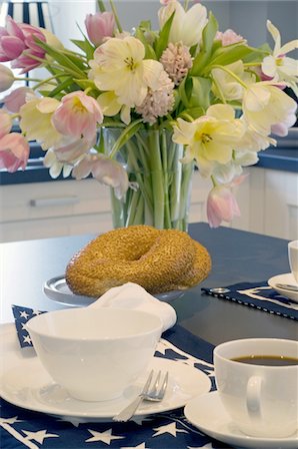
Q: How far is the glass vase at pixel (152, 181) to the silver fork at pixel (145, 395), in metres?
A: 0.60
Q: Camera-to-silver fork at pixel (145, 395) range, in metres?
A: 1.30
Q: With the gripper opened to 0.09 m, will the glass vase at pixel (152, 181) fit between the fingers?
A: no
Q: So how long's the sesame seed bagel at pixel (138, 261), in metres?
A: 0.17
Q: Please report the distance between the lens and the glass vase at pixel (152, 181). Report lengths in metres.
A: 1.86
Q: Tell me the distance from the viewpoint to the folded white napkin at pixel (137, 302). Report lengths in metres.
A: 1.56
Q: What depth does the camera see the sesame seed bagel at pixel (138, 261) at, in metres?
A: 1.67
